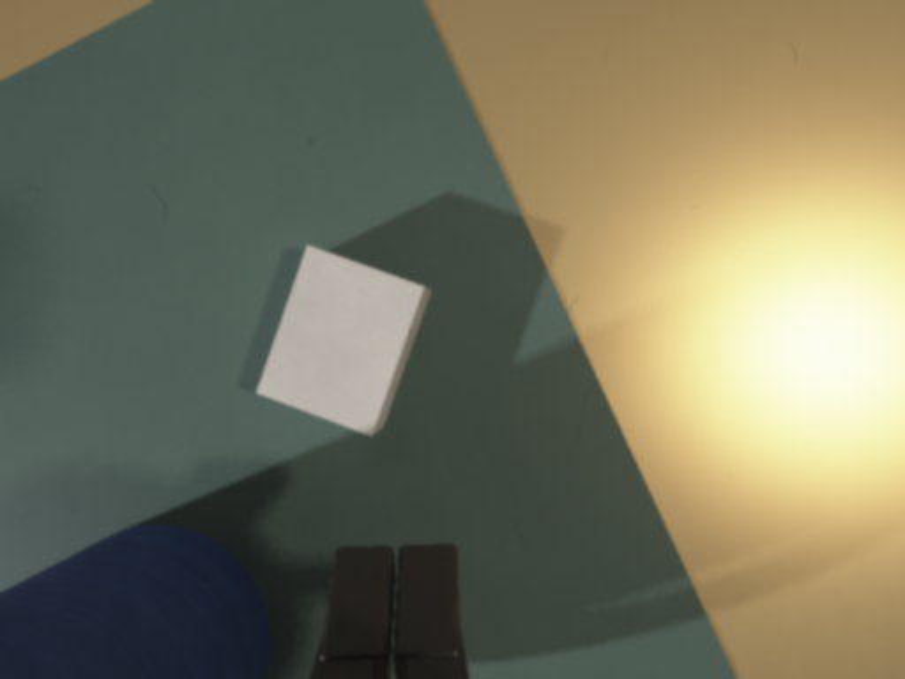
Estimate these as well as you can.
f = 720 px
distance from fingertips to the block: 3.5 in
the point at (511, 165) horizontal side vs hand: right
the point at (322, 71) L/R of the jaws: left
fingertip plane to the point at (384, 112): 5.6 in
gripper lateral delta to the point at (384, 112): 0.3 in to the left
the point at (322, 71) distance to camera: 9.1 in
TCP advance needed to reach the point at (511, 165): 5.1 in
